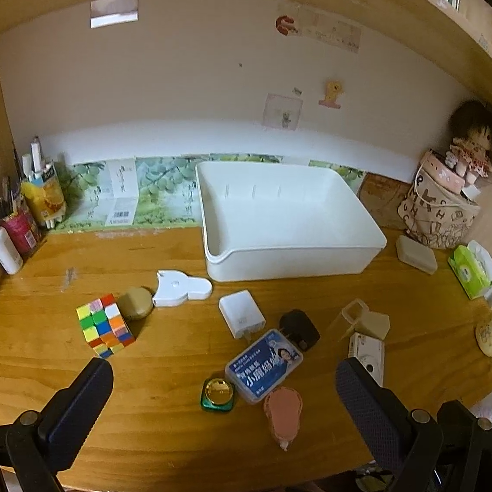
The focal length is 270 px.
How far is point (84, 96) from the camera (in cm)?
34.8
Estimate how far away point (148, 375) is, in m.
0.320
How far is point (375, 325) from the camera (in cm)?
36.5
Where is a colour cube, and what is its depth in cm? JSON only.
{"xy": [105, 325], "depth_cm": 29.9}
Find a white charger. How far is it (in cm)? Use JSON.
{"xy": [241, 314], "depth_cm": 35.8}
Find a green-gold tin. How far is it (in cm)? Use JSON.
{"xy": [218, 395], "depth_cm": 27.8}
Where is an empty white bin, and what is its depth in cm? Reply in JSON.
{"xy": [286, 219], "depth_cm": 52.9}
